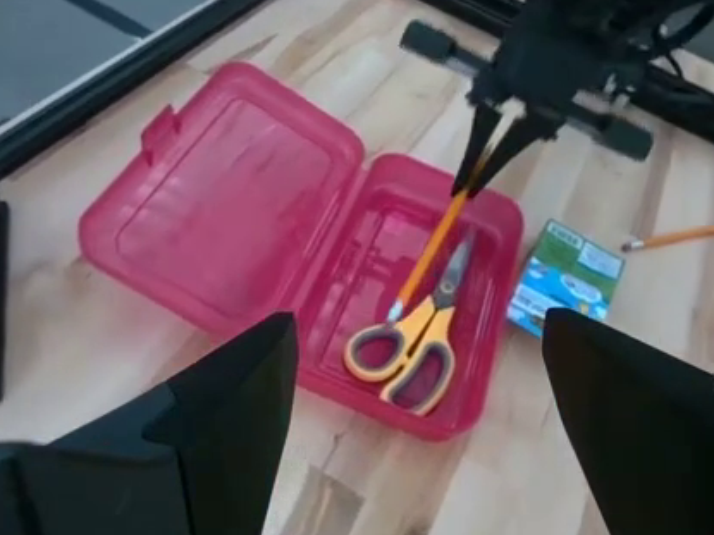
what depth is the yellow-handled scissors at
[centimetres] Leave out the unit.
41.3

